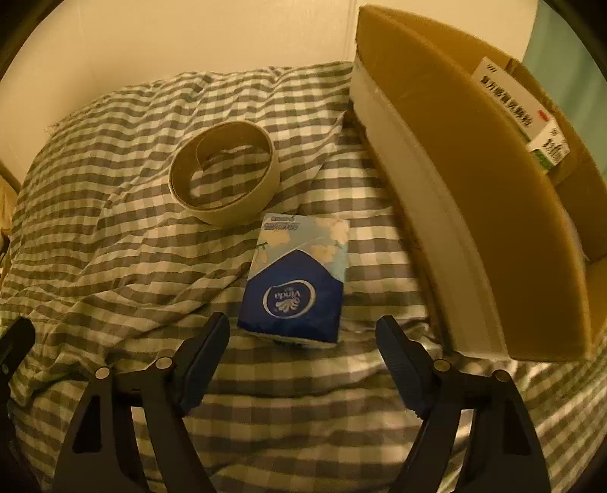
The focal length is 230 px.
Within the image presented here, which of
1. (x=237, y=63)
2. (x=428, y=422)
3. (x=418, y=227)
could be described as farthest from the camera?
(x=237, y=63)

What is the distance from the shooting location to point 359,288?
0.13 metres

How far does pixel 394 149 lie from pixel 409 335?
10.9cm

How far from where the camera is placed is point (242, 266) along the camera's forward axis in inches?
5.56

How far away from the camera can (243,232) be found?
0.513ft

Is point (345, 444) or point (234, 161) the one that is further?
point (234, 161)

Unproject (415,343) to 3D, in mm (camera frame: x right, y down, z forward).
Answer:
(44, 36, 81)

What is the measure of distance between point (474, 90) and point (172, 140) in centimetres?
24.4

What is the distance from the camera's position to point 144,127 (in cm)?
18.1

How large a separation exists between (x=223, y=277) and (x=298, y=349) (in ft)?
0.21

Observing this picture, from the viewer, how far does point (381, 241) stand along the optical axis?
0.15 meters

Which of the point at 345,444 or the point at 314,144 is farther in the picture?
the point at 314,144

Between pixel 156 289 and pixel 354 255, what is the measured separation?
13.0 cm

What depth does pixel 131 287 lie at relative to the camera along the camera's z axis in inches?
5.03

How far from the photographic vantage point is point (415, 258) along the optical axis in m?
0.14

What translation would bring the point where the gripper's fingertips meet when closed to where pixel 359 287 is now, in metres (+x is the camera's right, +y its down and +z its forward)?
(0.031, -0.017, 0.004)

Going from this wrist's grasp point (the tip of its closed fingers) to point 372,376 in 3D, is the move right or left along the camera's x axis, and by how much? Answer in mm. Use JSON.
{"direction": "right", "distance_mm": 34}

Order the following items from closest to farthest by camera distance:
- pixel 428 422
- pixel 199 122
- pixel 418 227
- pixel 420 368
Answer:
1. pixel 428 422
2. pixel 420 368
3. pixel 418 227
4. pixel 199 122

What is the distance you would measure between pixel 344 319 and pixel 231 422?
0.08 m

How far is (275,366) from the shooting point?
109mm

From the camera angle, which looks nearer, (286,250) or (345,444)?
(345,444)

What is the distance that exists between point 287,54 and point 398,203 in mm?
261

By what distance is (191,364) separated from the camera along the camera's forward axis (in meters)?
0.07

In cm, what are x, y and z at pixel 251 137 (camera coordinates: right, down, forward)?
(-4.3, -9.2, 16.6)

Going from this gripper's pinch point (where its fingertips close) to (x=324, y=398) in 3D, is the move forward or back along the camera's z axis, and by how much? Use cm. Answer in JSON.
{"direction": "back", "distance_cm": 2.8}

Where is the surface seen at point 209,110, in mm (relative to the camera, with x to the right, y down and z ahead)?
(-98, -145, 191)

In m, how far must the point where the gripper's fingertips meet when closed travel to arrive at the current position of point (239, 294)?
0.04
